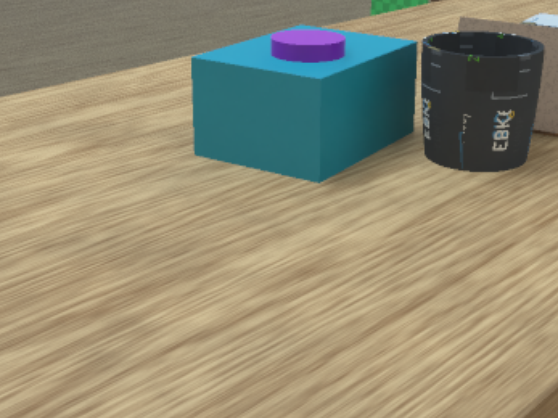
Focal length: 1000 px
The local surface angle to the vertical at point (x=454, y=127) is 5 degrees.
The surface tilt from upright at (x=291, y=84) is 0 degrees.
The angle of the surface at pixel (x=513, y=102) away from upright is 3 degrees.
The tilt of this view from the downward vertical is 68 degrees.
